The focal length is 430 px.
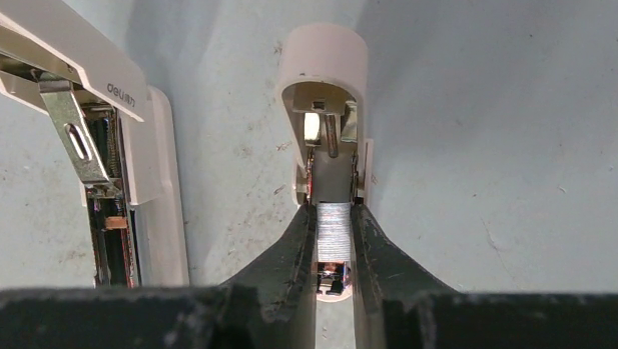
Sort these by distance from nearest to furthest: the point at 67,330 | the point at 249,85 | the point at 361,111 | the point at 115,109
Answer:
1. the point at 67,330
2. the point at 361,111
3. the point at 115,109
4. the point at 249,85

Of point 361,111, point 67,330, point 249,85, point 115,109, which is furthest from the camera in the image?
point 249,85

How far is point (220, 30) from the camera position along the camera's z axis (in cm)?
16.8

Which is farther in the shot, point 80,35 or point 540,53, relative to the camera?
point 540,53

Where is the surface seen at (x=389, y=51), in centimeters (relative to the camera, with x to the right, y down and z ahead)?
(3.0, -4.6, 15.9)

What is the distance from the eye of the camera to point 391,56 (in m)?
0.160

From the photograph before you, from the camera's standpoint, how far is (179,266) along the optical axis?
0.180 m

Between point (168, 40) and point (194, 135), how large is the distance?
0.039 m

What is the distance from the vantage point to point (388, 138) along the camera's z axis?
6.49 inches

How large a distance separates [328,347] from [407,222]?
0.064 m

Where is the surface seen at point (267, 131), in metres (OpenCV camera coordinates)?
(-0.016, -0.017, 0.172)

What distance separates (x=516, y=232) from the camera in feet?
0.535

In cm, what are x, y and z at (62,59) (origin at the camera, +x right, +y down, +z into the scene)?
(-6.6, -3.1, 11.8)

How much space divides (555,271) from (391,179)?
74 millimetres

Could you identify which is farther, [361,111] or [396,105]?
[396,105]

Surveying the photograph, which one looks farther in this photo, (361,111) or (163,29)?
(163,29)

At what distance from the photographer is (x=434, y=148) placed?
0.534 ft

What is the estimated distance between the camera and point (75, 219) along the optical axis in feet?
0.628

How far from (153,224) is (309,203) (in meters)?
0.063

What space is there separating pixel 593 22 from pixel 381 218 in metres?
0.106

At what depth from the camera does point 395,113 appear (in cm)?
16.3

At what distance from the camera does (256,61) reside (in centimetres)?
16.8

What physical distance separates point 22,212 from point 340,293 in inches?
5.61
